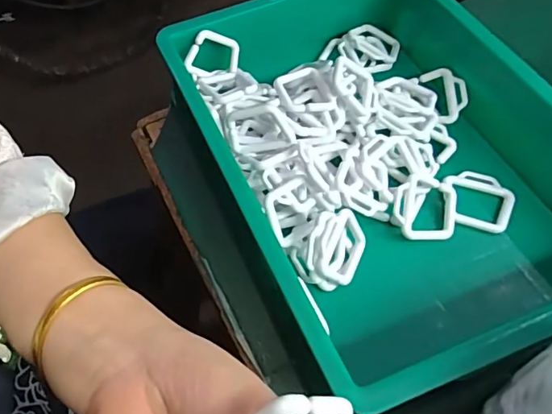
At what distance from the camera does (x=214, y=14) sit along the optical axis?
1.437 ft

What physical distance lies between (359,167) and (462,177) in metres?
0.098

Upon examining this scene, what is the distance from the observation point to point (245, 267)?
1.342 ft

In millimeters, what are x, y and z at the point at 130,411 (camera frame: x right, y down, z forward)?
(-66, 90, 217)

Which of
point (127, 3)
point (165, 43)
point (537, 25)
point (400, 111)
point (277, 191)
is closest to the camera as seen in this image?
point (277, 191)

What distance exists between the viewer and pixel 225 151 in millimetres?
367

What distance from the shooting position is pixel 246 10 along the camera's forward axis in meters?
0.451

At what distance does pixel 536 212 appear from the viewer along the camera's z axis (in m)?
0.459

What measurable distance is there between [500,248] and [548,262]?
3.5cm

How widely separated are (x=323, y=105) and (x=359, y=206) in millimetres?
89

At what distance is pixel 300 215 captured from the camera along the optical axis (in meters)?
0.401

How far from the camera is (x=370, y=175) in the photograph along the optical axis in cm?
42.6

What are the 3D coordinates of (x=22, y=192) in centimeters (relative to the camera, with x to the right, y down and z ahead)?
(-15.4, -0.8, 27.1)

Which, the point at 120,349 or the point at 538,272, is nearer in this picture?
the point at 120,349

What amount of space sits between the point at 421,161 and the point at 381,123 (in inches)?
1.85

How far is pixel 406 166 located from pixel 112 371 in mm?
318

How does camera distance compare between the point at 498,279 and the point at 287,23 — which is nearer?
the point at 498,279

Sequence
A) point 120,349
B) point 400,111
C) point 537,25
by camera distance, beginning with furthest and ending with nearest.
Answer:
1. point 537,25
2. point 400,111
3. point 120,349

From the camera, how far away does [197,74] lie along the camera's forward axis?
0.438 meters

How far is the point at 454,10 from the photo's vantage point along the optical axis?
18.54 inches

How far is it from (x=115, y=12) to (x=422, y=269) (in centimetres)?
170.3

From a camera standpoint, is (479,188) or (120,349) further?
(479,188)

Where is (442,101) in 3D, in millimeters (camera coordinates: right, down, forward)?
(150, -102, 488)
